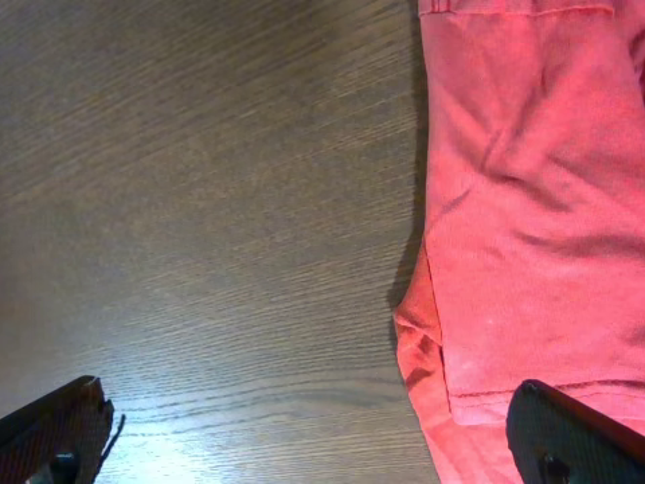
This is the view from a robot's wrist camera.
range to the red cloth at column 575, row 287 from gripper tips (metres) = 0.153
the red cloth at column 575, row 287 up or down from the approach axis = down
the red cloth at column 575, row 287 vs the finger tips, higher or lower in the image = higher
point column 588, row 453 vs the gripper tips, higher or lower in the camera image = lower
